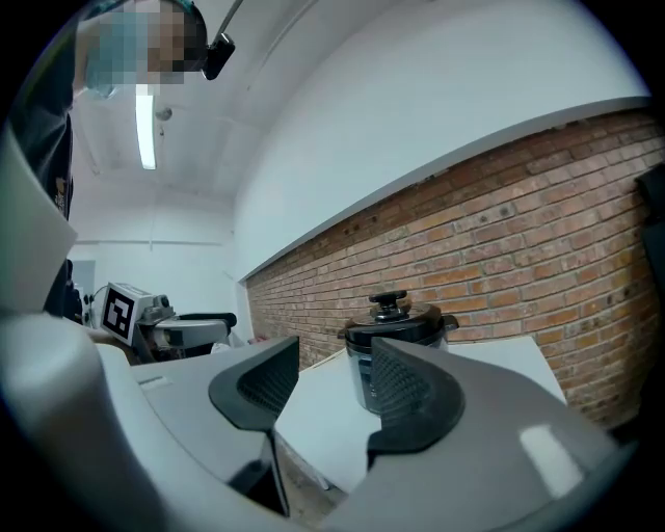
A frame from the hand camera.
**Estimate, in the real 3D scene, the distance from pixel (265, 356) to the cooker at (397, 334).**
Approx. 27.7 centimetres

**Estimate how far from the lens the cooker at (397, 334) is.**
Approx. 27.6 centimetres

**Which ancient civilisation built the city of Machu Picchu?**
The Inca civilisation

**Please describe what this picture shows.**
The picture is a wide-angle view past two dark gripper fingers towards a black-lidded cooker on a white table, with a brick wall behind it and a partly visible person at the upper left.

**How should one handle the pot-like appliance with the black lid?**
Keep it upright and grip it firmly.

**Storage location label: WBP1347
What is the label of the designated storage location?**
WBP1347

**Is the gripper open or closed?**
The gripper is open.

